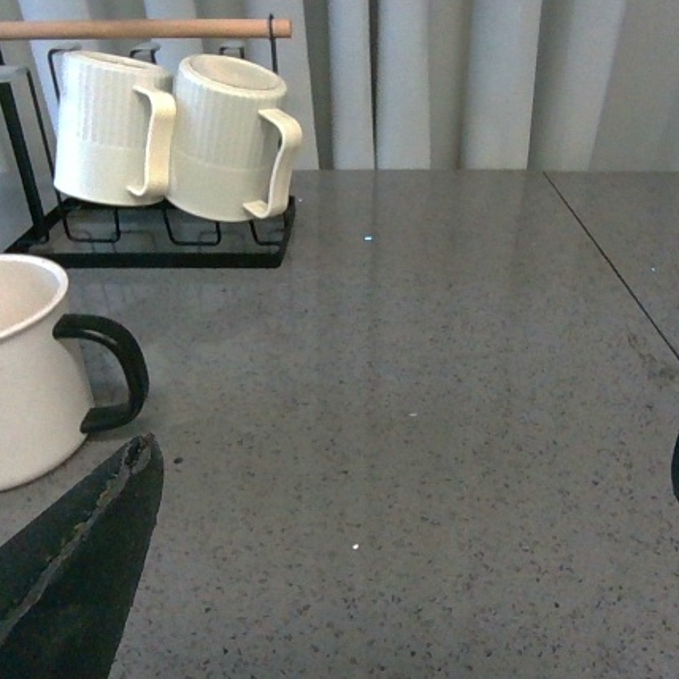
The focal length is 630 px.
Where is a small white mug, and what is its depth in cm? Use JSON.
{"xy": [118, 108], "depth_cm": 43.6}
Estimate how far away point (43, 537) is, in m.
0.074
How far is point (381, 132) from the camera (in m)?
0.720
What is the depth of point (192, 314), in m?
0.447
